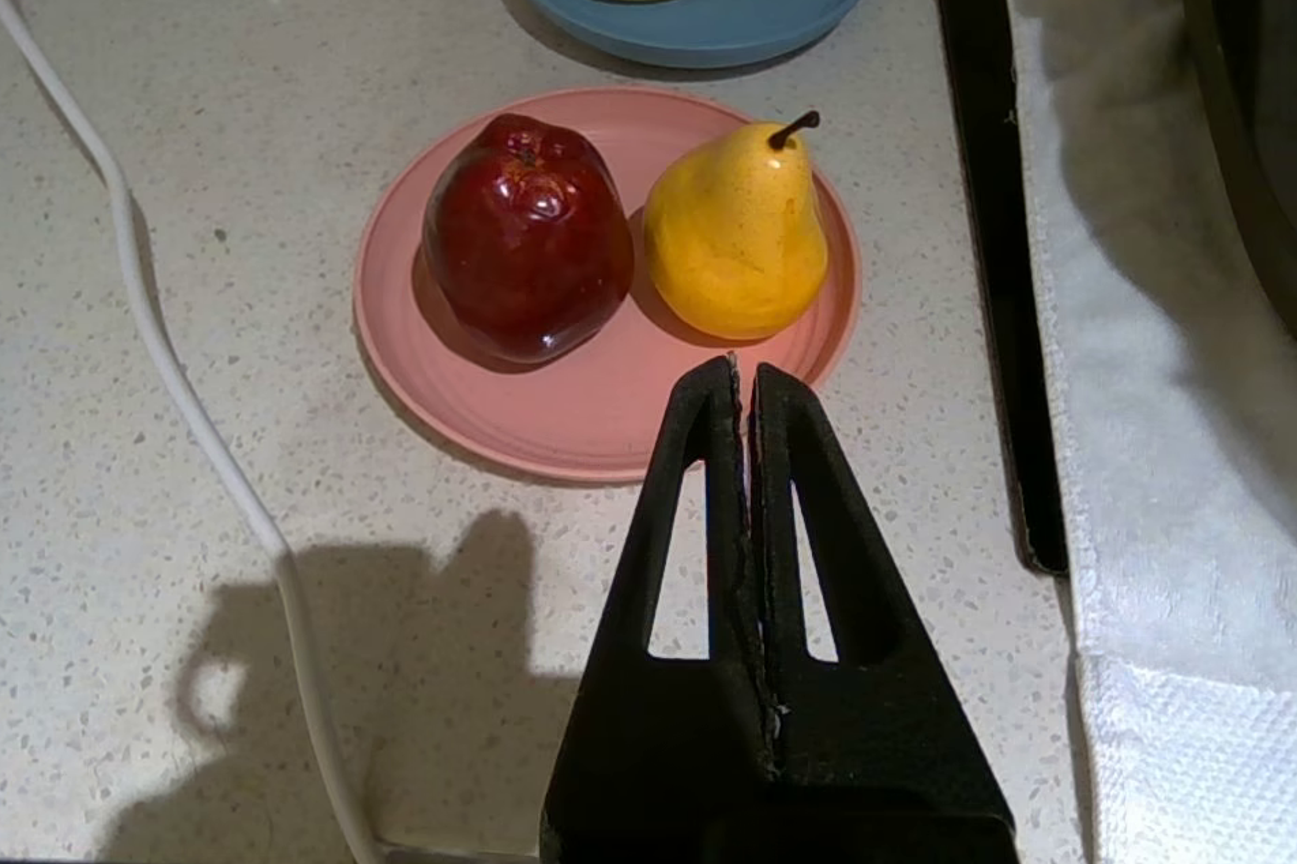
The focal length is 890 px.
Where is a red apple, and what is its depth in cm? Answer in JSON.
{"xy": [526, 218], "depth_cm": 28.8}
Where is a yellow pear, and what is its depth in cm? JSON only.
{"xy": [732, 211], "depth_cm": 30.1}
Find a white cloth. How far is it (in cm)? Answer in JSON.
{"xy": [1294, 511], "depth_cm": 31.8}
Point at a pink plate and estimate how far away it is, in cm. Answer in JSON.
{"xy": [563, 419], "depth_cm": 34.2}
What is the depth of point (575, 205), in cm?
29.2
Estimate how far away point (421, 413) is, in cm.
32.4
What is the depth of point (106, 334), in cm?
36.5
